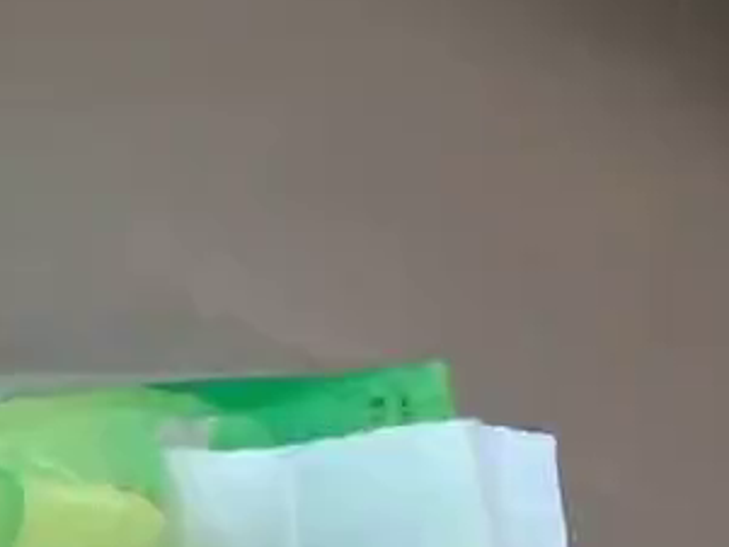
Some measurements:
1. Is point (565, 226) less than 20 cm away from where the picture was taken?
no
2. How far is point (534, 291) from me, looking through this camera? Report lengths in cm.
23.3 cm, roughly.
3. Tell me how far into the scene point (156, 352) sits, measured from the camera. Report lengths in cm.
Approximately 22.1 cm.
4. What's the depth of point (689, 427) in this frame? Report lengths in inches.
Roughly 9.0 in.
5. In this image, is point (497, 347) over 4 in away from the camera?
yes
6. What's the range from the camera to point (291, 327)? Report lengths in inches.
Somewhere near 8.9 in.
